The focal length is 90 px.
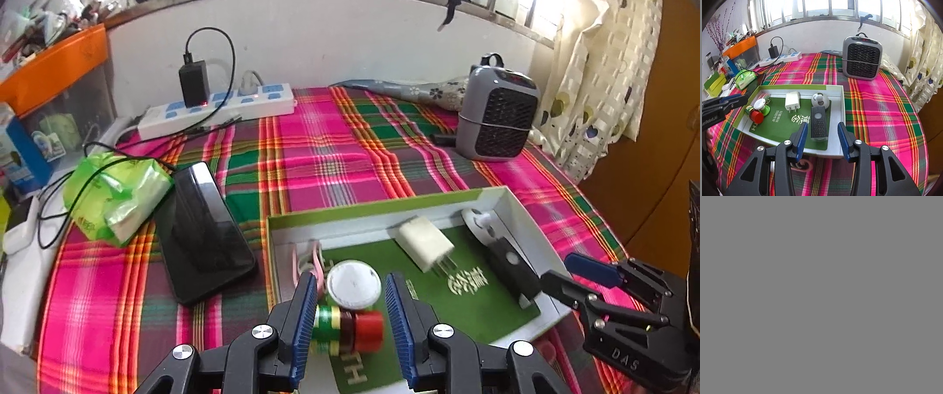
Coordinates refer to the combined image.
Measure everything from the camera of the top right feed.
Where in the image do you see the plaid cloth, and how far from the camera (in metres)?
[875,105], 0.199 metres

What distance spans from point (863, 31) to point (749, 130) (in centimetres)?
61.0

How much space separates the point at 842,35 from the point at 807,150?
20.18 inches

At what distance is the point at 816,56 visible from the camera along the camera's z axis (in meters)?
0.43

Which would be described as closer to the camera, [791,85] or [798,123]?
[798,123]

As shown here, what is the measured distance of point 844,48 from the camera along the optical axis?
0.22 m

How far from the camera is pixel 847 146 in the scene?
74 millimetres

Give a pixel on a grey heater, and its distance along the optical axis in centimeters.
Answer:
(862, 58), 21.6 centimeters

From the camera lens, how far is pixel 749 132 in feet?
0.53

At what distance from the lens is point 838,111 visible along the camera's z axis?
19.4 centimetres

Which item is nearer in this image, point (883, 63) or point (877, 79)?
point (877, 79)

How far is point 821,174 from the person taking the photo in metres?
0.11

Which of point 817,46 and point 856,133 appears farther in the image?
point 817,46

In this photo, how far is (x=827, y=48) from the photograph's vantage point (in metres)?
0.46

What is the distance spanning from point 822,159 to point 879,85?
26.5cm

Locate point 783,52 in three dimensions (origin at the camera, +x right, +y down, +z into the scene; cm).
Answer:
(-25.1, -31.4, 50.6)

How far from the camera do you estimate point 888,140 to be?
0.14 meters

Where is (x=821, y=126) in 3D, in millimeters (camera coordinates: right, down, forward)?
(-1, 41, 149)

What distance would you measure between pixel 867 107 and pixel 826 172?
6.35 inches
